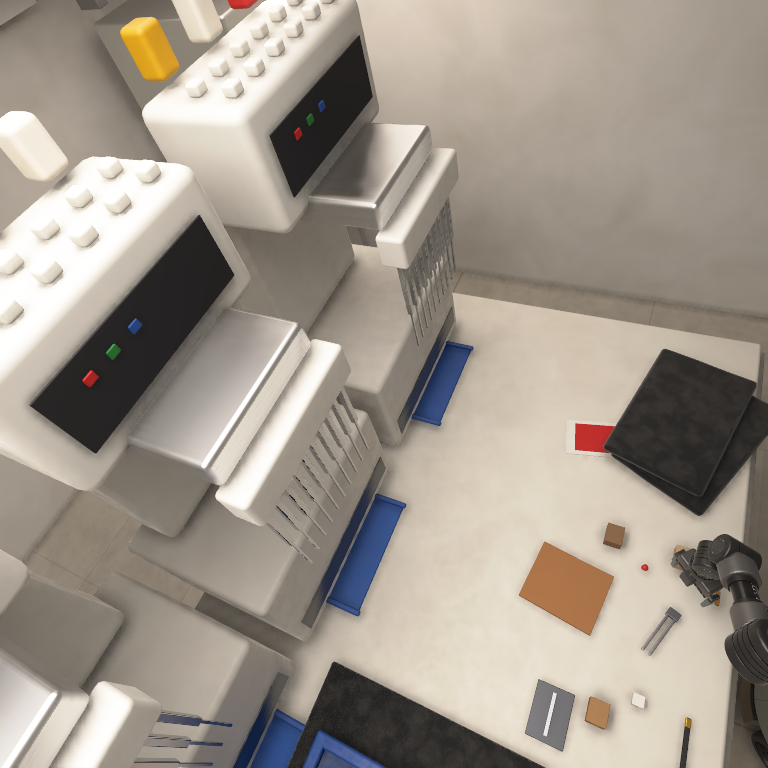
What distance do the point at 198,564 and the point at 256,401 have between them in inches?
28.61

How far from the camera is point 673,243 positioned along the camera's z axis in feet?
9.083

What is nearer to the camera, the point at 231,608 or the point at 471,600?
the point at 471,600

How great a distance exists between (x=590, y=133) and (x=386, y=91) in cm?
105.6

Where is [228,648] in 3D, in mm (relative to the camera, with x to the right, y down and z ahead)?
(-393, 669, 1327)

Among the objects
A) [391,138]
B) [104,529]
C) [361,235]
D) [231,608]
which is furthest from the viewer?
[361,235]

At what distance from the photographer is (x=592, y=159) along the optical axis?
8.481 ft

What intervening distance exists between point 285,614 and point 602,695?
893mm

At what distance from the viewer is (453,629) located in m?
1.596

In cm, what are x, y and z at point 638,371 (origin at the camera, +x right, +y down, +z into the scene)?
(96.0, -4.7, 197.9)

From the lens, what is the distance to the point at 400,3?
2372 millimetres

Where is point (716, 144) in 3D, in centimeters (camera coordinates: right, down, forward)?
(145.9, -105.1, 230.4)

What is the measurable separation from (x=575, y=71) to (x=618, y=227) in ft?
2.808

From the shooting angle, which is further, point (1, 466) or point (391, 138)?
point (1, 466)

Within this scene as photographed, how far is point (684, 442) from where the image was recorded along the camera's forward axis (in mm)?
1726

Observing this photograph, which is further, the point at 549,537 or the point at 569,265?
the point at 569,265

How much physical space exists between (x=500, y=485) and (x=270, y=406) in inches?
41.48

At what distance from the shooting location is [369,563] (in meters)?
1.755

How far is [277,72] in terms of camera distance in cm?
115.0

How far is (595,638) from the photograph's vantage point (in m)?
1.507

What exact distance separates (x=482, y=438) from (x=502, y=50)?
1754 mm

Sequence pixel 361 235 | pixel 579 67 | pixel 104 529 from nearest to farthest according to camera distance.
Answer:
1. pixel 579 67
2. pixel 104 529
3. pixel 361 235

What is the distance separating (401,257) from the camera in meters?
1.329
